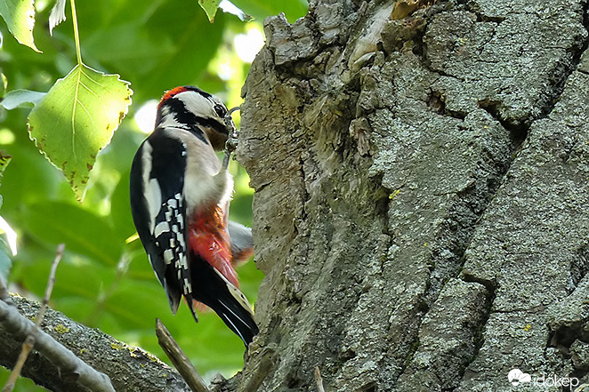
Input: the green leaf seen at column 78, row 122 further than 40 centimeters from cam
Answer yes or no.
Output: yes
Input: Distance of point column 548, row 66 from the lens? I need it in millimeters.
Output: I'd estimate 810 millimeters.
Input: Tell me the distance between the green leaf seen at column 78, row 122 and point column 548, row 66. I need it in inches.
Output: About 12.6 inches apart.
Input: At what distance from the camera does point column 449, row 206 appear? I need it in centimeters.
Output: 78.1 centimeters from the camera.
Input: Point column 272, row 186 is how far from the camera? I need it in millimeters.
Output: I'd say 924 millimeters.
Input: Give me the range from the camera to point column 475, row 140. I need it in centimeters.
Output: It's 79.5 centimeters away.
